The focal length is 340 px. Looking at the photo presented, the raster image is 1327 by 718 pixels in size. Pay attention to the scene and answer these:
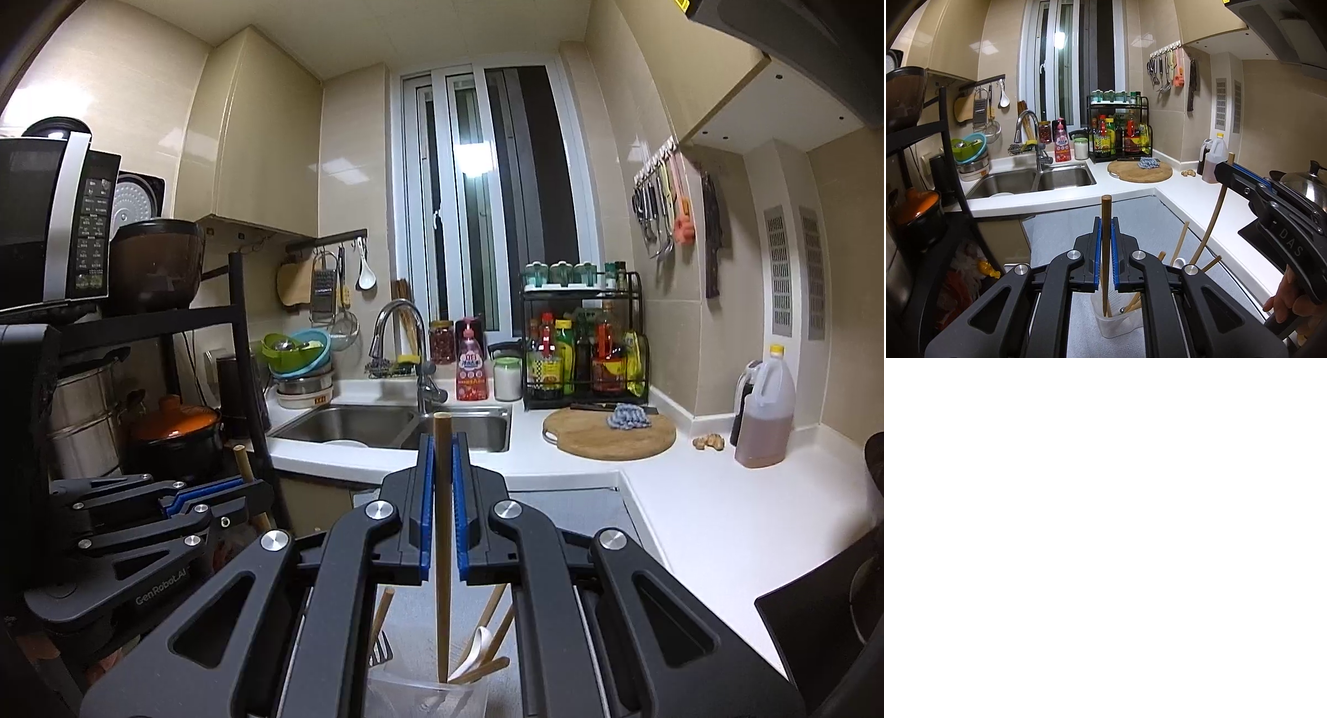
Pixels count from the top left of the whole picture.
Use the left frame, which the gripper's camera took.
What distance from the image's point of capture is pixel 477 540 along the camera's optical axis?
7.2 centimetres

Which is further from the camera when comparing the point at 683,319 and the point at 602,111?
the point at 602,111

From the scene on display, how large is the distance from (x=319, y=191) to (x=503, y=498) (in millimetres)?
1452

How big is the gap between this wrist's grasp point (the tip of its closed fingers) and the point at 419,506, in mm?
46

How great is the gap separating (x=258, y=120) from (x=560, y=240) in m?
1.172

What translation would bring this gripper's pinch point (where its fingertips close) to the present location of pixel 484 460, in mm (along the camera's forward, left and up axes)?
(577, -89, -174)

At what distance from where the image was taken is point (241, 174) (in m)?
0.793

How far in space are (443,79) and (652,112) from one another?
3.166 ft

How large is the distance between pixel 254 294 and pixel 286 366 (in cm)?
35.3

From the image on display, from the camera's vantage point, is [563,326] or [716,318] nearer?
[716,318]

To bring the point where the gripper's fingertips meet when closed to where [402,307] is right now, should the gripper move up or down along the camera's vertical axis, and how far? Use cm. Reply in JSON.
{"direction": "up", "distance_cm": 19.9}

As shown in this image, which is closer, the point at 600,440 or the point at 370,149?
the point at 600,440

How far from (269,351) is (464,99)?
128.4 centimetres

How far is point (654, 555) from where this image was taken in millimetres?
350

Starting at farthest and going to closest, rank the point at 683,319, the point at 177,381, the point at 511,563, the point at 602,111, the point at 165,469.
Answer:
1. the point at 602,111
2. the point at 177,381
3. the point at 683,319
4. the point at 165,469
5. the point at 511,563

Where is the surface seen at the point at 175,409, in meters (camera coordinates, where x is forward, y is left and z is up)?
(0.591, 0.606, -0.107)

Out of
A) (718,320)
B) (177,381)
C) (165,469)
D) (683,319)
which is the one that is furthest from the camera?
(177,381)

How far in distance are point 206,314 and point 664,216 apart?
43.79 inches

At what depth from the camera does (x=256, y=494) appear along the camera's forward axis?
5.92 inches

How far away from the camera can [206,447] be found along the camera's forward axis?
0.601 metres

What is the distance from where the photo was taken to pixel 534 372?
100.9 cm

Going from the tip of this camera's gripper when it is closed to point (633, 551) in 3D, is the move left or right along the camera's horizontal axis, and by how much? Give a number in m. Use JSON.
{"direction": "right", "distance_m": 0.042}

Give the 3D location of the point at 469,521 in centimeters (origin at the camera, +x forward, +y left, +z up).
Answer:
(7.6, -0.7, -3.9)

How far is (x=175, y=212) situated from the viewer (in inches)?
28.92

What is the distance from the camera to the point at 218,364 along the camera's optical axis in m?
0.841

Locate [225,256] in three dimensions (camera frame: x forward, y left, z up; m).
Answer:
(1.001, 0.780, 0.382)

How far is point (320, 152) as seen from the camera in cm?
118.6
